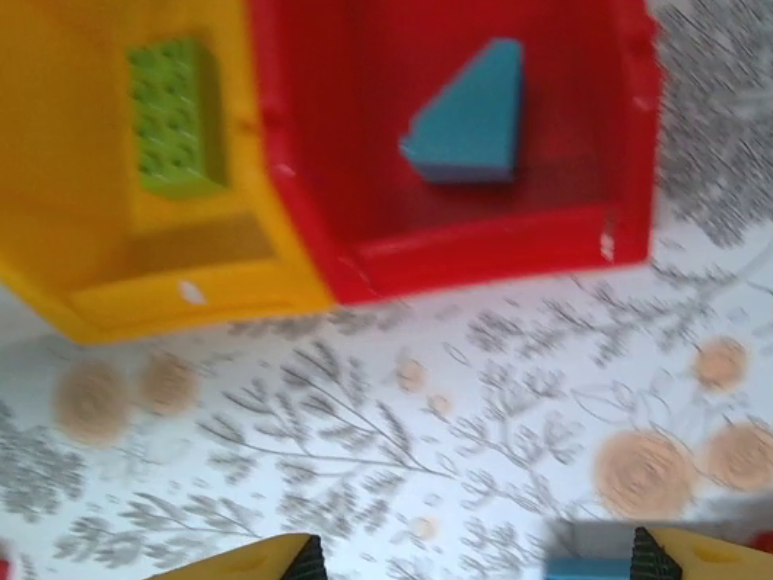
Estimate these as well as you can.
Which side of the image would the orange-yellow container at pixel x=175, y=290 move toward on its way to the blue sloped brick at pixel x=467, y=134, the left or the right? right
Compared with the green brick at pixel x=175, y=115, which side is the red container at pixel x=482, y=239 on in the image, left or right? right
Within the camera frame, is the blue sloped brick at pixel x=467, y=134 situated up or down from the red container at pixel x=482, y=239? up
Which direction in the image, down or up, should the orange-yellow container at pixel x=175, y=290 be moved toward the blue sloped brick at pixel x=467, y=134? up
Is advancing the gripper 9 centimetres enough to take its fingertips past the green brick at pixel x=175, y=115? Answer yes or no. no
